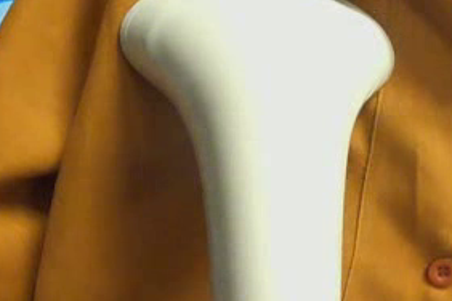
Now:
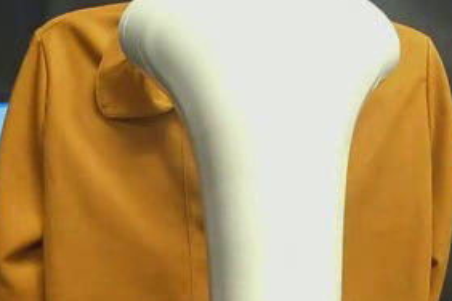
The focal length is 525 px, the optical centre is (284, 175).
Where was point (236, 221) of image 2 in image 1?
moved
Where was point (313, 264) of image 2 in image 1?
moved
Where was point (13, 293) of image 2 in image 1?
out of view
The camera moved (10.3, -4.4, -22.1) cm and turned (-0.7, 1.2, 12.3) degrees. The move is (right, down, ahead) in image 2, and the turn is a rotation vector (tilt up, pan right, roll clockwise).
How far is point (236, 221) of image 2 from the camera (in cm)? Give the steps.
Same point in image 1: it moved, so can't triangulate
Depth by eye ~ 12.3 cm
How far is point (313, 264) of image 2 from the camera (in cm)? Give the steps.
Same point in image 1: it moved, so can't triangulate
Depth by eye ~ 12.2 cm
